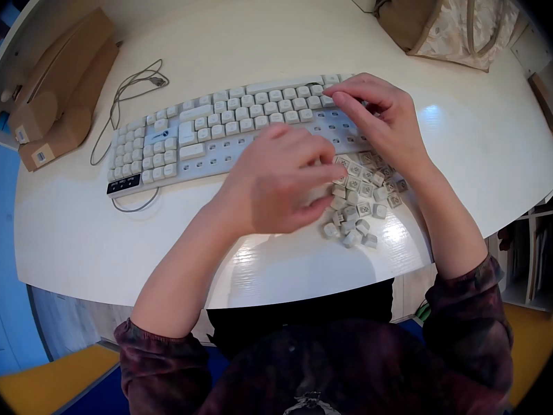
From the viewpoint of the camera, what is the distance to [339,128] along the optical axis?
9.63 inches

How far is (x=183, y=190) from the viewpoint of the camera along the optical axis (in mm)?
266

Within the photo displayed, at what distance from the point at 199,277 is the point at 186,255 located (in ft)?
0.086

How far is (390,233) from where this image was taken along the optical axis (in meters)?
0.243

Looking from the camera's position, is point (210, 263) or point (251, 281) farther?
point (251, 281)

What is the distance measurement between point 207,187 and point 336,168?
0.166m

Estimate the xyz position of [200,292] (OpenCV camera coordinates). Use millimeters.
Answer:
(-85, 98, 217)

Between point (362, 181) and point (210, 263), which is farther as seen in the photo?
point (362, 181)

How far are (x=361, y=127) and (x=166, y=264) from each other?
0.248 m

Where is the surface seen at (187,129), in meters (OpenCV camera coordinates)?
(-0.116, -0.103, 0.251)

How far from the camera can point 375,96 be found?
162 mm

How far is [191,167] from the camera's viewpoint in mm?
252

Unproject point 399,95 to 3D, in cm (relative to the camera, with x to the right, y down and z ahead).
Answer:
(11.4, -10.0, 15.0)

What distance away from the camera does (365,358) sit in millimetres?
192

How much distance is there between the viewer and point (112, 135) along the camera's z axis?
28.2cm

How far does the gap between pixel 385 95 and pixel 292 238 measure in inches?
7.36

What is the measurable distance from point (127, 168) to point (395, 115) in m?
0.339

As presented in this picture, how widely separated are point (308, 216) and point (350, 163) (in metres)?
0.096

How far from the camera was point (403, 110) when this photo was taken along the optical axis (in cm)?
15.4

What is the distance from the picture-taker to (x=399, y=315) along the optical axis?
2.887 feet

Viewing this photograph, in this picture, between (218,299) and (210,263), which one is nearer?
(210,263)
